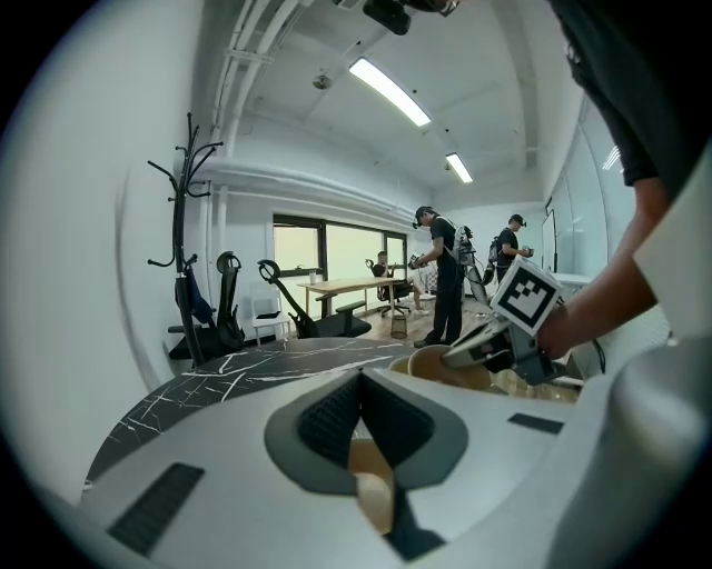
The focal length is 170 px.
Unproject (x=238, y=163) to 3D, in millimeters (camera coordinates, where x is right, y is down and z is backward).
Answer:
(-1135, -1176, -1240)

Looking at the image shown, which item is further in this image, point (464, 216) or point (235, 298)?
point (464, 216)

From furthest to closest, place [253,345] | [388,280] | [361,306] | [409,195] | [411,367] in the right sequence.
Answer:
[409,195], [388,280], [253,345], [361,306], [411,367]

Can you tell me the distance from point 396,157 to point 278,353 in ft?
13.000

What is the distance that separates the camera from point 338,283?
2.213 meters

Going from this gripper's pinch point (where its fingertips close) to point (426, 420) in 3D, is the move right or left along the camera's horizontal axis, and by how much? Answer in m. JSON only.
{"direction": "right", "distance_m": 0.021}

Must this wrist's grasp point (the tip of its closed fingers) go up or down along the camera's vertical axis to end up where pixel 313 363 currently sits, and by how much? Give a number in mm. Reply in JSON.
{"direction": "down", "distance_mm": 168}

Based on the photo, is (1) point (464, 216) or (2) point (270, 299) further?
(1) point (464, 216)

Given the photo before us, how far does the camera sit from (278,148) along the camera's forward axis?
5.861 feet

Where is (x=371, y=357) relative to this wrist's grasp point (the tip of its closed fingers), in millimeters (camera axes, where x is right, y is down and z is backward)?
(39, 161, -352)

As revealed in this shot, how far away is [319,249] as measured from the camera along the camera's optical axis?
110.93 inches

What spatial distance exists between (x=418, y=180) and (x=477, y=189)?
1570 millimetres

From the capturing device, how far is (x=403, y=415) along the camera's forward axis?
0.217ft

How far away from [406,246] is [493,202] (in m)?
2.510

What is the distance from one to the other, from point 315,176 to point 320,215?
31.68 inches

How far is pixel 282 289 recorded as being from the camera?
1.040 metres

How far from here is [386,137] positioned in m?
2.394

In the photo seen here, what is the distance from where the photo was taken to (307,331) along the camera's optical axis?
48.53 inches

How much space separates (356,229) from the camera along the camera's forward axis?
10.855 feet

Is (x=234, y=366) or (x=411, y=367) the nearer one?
(x=411, y=367)

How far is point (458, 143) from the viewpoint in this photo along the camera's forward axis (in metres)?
2.409

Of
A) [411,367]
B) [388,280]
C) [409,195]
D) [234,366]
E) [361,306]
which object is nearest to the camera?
[411,367]

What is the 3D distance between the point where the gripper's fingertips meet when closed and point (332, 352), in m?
0.423

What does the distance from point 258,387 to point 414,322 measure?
271.5 cm

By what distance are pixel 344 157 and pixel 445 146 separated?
195.7 centimetres

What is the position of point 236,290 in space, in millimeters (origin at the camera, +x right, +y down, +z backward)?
(-1416, 83, -1770)

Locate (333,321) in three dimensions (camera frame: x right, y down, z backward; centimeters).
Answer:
(-20.1, 35.5, -153.1)
